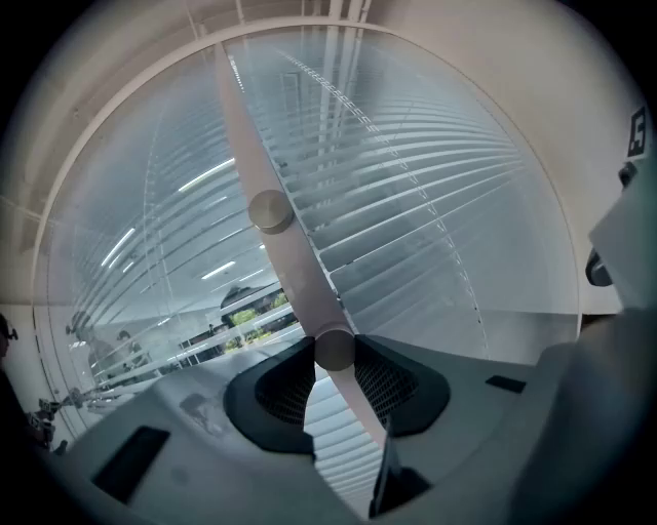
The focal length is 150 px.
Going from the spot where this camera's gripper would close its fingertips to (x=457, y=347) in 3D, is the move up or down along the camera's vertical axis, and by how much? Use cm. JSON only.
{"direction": "down", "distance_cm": 5.2}

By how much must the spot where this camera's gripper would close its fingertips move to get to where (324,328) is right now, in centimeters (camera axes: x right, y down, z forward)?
(-1.2, -0.7, -0.7)

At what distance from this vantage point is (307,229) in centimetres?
13.7

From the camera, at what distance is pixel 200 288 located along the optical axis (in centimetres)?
12.0

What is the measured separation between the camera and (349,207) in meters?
0.148

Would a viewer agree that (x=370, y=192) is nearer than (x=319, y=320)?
No

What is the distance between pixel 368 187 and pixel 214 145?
0.656 ft

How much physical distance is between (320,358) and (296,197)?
0.137 m

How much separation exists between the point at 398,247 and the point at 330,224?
0.074 m

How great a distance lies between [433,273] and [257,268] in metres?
0.180

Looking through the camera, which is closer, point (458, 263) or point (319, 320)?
point (319, 320)

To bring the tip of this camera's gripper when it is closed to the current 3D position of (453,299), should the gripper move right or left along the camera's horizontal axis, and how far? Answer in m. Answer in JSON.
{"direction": "right", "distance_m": 0.136}

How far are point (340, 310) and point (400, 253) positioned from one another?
0.088 meters

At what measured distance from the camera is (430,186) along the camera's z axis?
17.0 centimetres

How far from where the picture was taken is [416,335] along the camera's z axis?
140 mm

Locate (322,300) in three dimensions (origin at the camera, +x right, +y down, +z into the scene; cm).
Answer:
(-0.6, 2.9, 11.1)

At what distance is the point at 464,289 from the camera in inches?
6.18

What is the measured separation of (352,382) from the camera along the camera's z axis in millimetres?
112

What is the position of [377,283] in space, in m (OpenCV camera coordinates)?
(0.044, 0.021, 0.142)

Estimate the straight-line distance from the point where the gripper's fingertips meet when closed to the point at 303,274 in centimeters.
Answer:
5.2

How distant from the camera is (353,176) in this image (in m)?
0.155

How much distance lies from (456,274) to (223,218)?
0.868ft

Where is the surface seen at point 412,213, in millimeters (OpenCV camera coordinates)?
(93, -55, 161)

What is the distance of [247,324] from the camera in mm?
122
